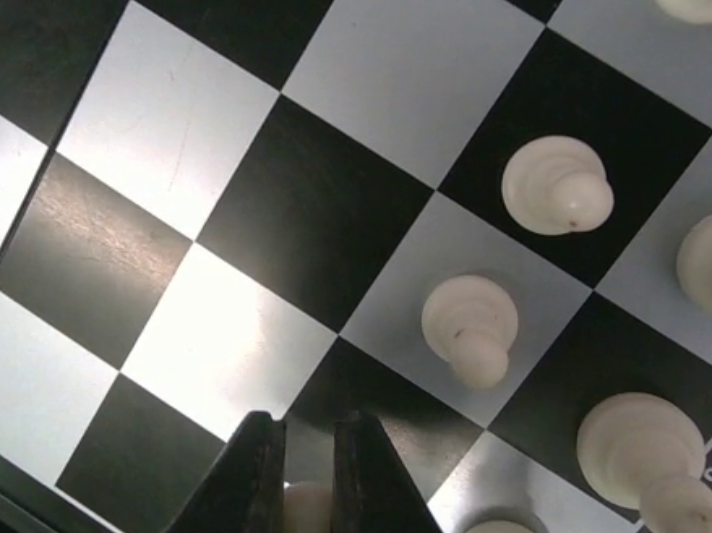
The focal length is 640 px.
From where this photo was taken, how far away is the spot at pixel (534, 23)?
About 10.2 cm from the camera.

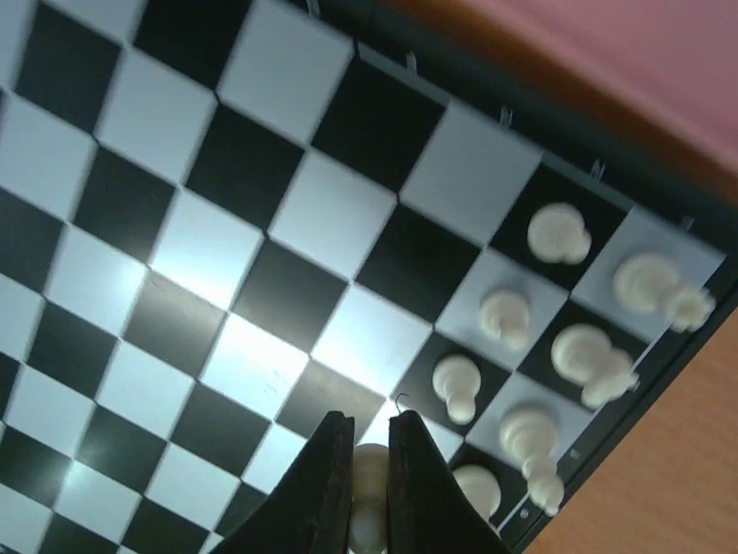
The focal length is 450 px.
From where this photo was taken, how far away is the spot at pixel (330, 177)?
About 14.2 cm from the camera.

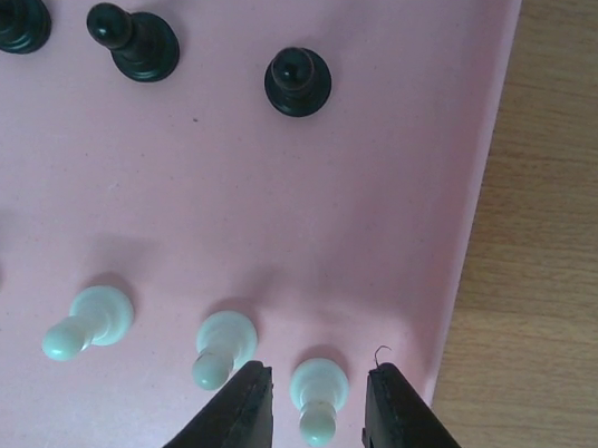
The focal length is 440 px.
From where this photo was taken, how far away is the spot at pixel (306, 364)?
About 11.6 cm from the camera.

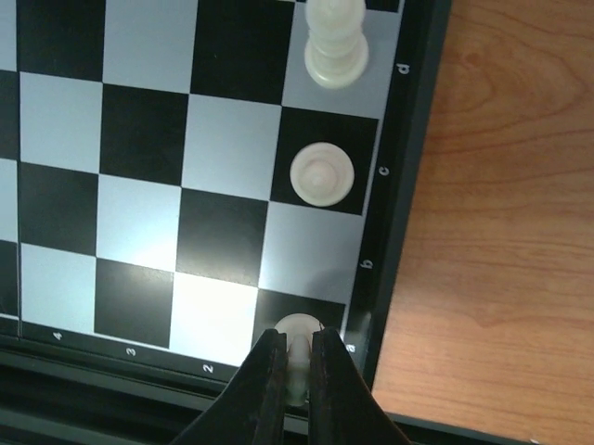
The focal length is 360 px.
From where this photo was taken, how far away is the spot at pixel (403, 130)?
About 11.5 cm from the camera.

